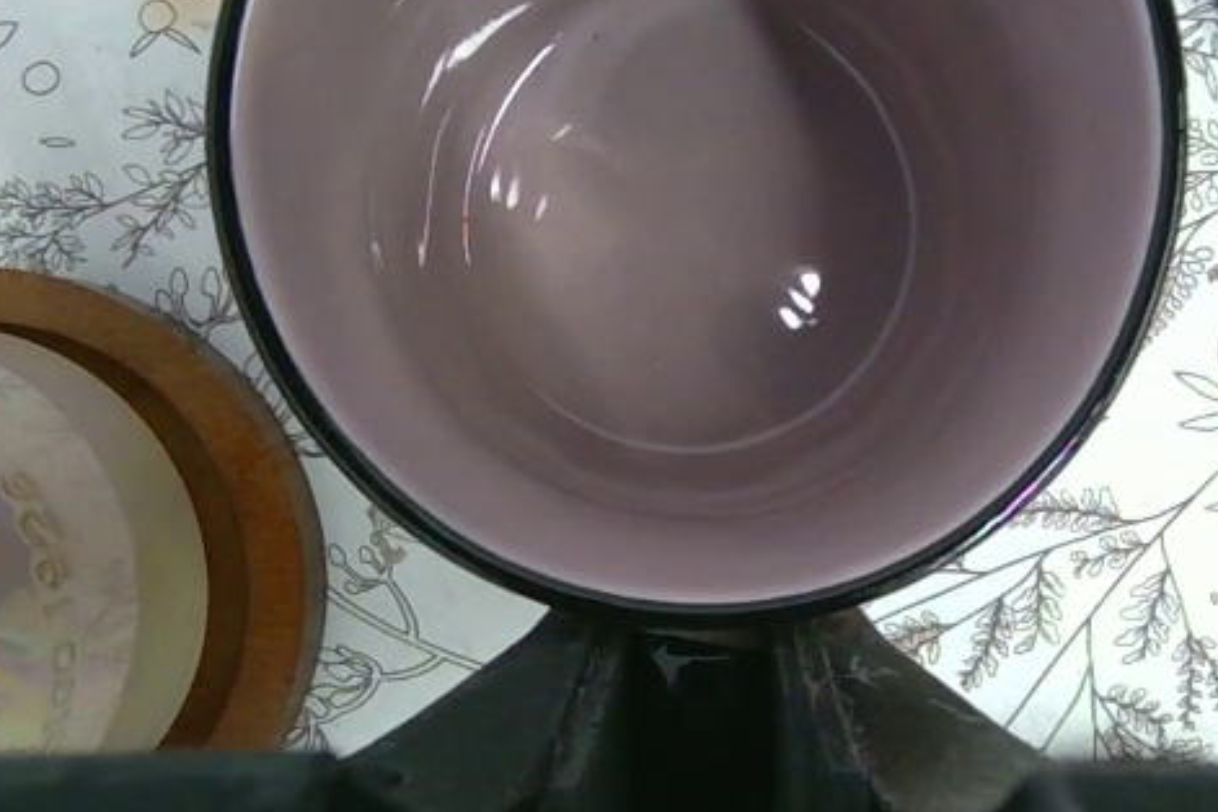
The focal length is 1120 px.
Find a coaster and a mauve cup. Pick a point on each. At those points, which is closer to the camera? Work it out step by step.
Coaster: pixel (215, 425), depth ~ 18.5 cm
Mauve cup: pixel (694, 71), depth ~ 13.5 cm
Compare the depths: 13.5 < 18.5
Closer: mauve cup
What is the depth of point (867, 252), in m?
0.14
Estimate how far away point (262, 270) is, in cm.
10.0
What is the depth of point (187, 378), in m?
0.18
